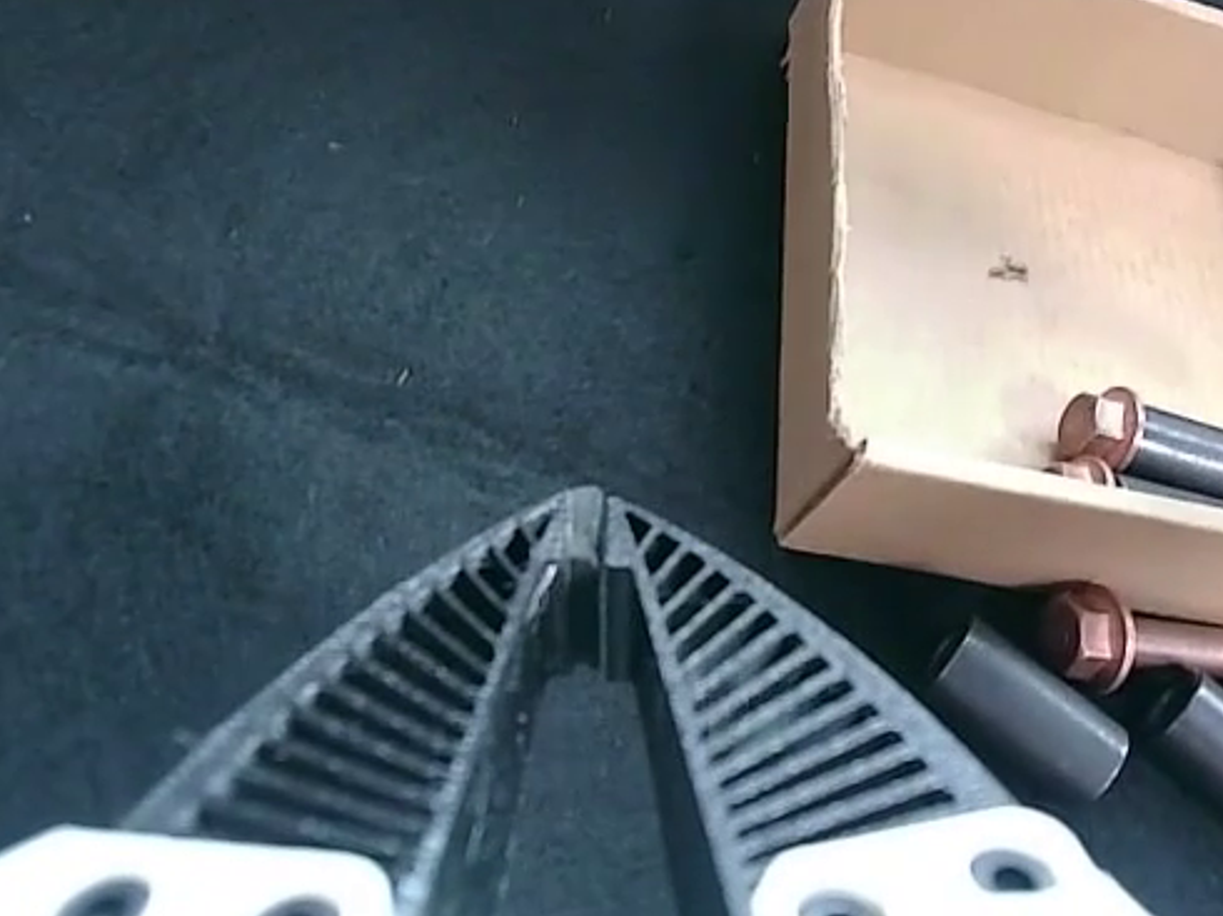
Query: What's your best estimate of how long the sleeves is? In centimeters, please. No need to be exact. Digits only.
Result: 5
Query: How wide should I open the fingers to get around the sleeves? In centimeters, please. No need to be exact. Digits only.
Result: 2
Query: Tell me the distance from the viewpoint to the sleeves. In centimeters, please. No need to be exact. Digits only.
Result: 27
